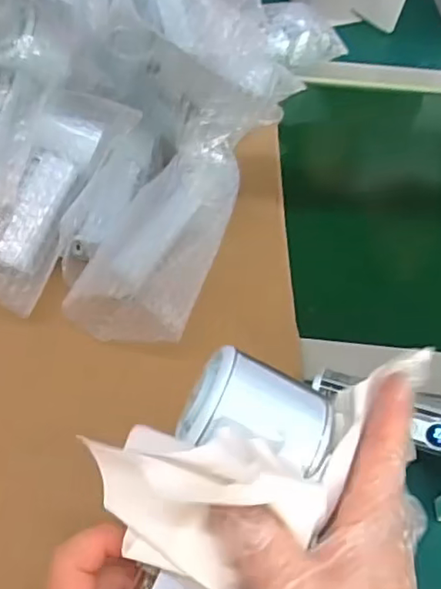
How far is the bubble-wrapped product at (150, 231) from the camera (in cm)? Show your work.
Opposite edges: (218, 144), (120, 341)
Real span ≈ 17.5 cm
Span in pixels = √((218 − 120)² + (341 − 144)²) = 220 px
Focal length ≈ 580 px
Depth = focal length × real span / span in pixels = 580 × 17.5 / 220 = 46.1 cm
